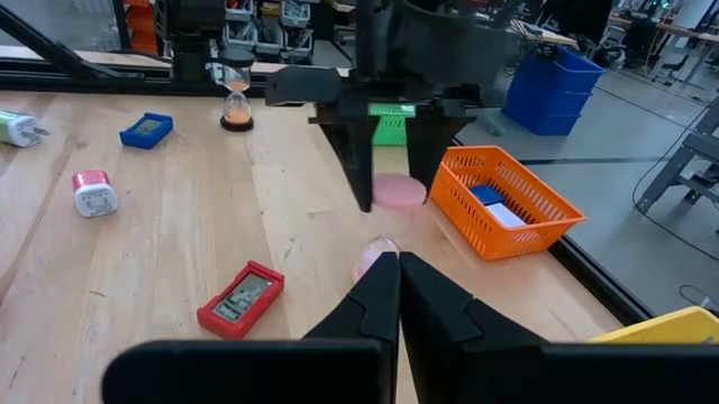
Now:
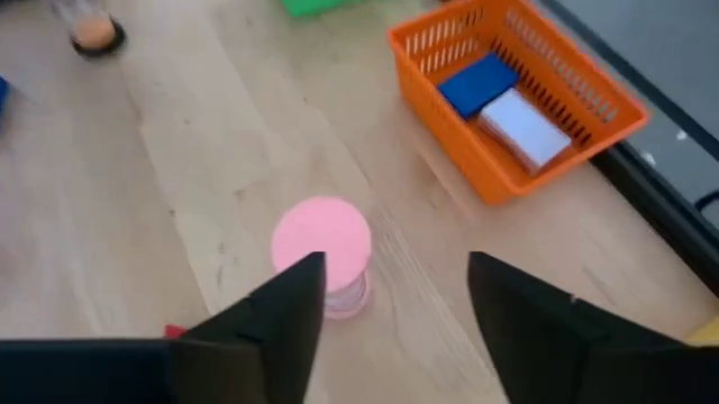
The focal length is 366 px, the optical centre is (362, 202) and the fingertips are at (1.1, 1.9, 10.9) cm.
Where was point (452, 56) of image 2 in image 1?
[466, 181]
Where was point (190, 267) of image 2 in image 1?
[267, 244]
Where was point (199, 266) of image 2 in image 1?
[273, 245]
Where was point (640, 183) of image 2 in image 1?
[581, 260]
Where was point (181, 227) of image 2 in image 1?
[266, 222]
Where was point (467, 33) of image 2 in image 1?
[477, 169]
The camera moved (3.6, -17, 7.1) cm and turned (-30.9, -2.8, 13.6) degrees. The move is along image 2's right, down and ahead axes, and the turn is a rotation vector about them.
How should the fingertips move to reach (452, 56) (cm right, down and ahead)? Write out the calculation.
In image 1: (466, 181)
Lens distortion: small
Without the rotation = (466, 181) rotated by (30.9, 2.8, -13.6) degrees = (475, -83)
Shift in y = -83 - 56 = -139 px
Pixels from centre = -83 - 202 = -285 px
Depth = (focal length * move down - pixels from centre * move ahead) / shift = (366 * (-17) - (-285) * 7.1) / (-139) = (-6222 - (-2023.5)) / (-139) = -4198.5 / (-139) = 30.2 cm
Right of the camera ≈ 7.4 cm
Down from the camera ≈ -12.2 cm
From the fingertips = (right, down, depth) - fingertips = (7.4, -12.2, 30.2) - (1.1, 1.9, 10.9) = (6.3, -14.1, 19.3) cm
Would closing now pinch that exact spot? no
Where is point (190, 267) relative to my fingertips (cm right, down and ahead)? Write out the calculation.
In image 1: (267, 244)
Lens distortion: small
Without the rotation = (267, 244) rotated by (30.9, 2.8, -13.6) degrees = (268, 61)
Shift in y = 61 - 267 = -206 px
Pixels from centre = 61 - 202 = -141 px
Depth = (focal length * move down - pixels from centre * move ahead) / shift = (366 * (-17) - (-141) * 7.1) / (-206) = (-6222 - (-1001.1)) / (-206) = -5220.9 / (-206) = 25.3 cm
Right of the camera = (x - centre x) * depth / focal length = (190 - 362) * 25.3 / 366 = -11.9 cm
Down from the camera = (y - centre y) * depth / focal length = (267 - 202) * 25.3 / 366 = 4.5 cm
From the fingertips = (right, down, depth) - fingertips = (-11.9, 4.5, 25.3) - (1.1, 1.9, 10.9) = (-13.0, 2.6, 14.4) cm
Would closing now pinch that exact spot? no
